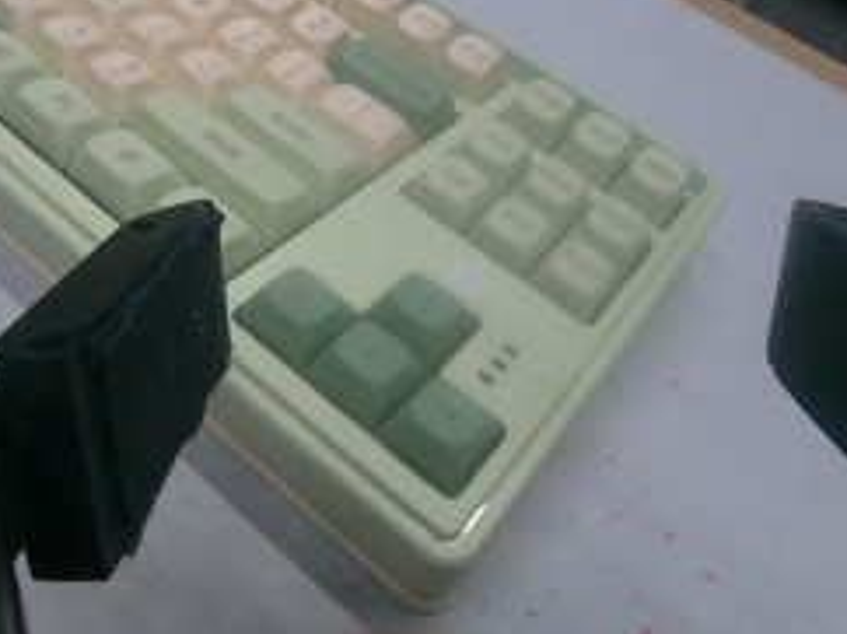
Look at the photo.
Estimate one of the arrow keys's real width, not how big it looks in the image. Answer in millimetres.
17 mm
